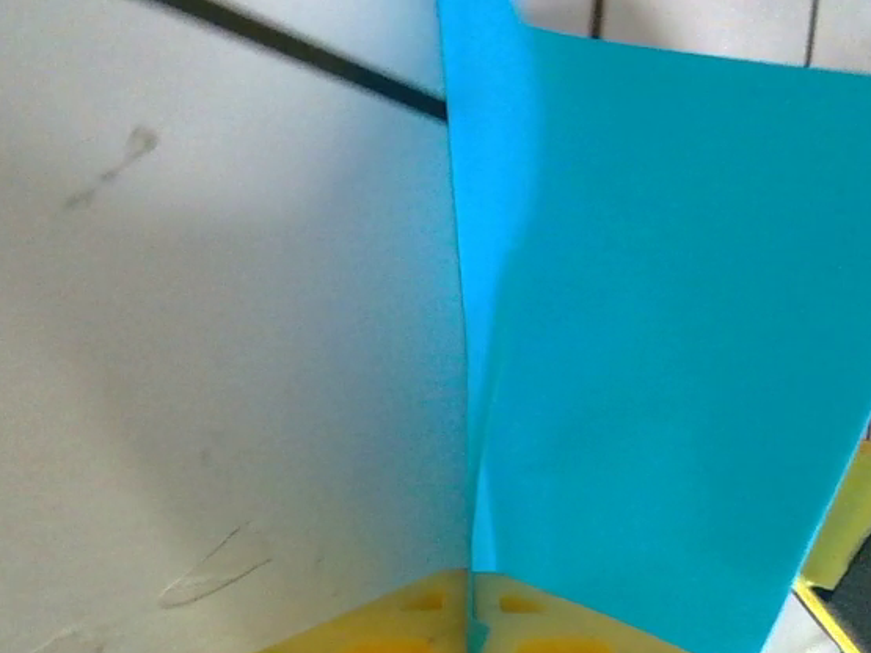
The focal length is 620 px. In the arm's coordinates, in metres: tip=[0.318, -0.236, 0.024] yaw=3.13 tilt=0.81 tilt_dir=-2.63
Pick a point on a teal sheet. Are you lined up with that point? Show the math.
Teal sheet: pixel (703, 242)
Where the gripper would land if lowered vertically: (406, 575)
Offset right in the image ≈ 0.037 m
Offset up in the image ≈ 0.055 m
Image right, in the arm's axes = (cos(yaw), sin(yaw)) = (cos(3.13), sin(3.13)) = (-1.000, 0.012)
Image up, in the arm's axes = (-sin(yaw), cos(yaw)) = (-0.012, -1.000)
Move = offset right * image right + offset up * image up = 0.037 * (-1.000, 0.012) + 0.055 * (-0.012, -1.000) = (-0.038, -0.055) m
New position = tip + move = (0.318, -0.236) + (-0.038, -0.055) = (0.280, -0.291) m
Distance to move = sqrt((-0.038)^2 + (-0.055)^2) = 0.067 m
Lined up (within 0.02 m)? 0.067 >= 0.02, so no
